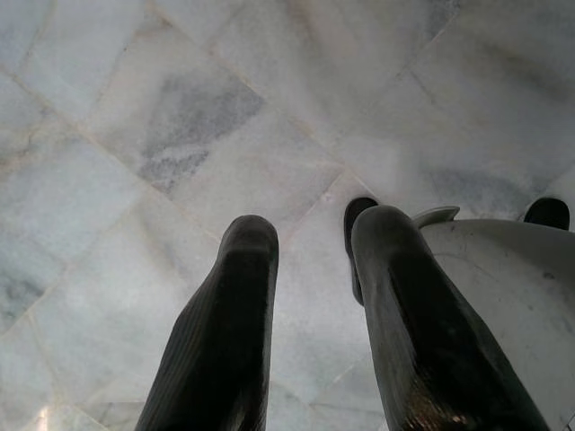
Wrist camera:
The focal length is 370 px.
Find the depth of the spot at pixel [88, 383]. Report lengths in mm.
About 730 mm.
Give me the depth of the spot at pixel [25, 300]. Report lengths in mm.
The depth is 716 mm.
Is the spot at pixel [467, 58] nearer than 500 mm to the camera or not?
No.
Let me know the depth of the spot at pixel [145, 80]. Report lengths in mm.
645 mm or so.
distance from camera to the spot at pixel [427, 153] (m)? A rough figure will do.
Maybe 0.63 m.
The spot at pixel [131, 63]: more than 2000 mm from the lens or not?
No.
